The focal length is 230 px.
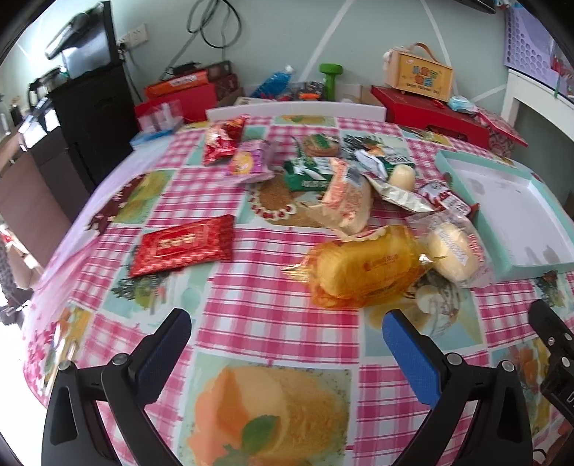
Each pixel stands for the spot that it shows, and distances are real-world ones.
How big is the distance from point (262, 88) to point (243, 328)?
69.9 centimetres

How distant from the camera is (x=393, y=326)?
9.3 centimetres

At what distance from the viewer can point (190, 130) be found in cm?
39.8

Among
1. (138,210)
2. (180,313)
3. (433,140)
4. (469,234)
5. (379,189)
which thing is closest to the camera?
(180,313)

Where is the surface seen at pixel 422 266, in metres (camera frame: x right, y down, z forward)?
(0.099, 0.023, 0.144)

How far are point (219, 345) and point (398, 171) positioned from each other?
0.258 meters

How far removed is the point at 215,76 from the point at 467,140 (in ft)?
2.427

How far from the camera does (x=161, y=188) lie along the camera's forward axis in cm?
29.8

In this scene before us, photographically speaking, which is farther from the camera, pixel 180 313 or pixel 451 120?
pixel 451 120

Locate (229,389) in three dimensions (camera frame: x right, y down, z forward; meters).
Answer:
(-0.040, 0.107, 0.126)

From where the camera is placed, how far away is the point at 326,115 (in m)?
0.438

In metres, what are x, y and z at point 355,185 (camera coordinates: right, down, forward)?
(0.063, -0.044, 0.198)

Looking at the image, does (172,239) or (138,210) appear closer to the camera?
(172,239)

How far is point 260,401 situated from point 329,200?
165 mm

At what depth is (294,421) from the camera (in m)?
0.108

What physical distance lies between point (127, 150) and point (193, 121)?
24.3cm

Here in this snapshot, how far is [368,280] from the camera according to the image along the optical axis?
0.462 feet

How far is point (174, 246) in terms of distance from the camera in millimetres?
207

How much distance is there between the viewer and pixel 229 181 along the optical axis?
25.6 cm

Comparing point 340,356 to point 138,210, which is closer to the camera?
point 340,356

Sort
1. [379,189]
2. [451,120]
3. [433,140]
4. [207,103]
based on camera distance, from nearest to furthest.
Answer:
[379,189] → [433,140] → [451,120] → [207,103]

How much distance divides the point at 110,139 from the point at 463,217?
814 millimetres

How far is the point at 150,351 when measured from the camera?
0.064 metres
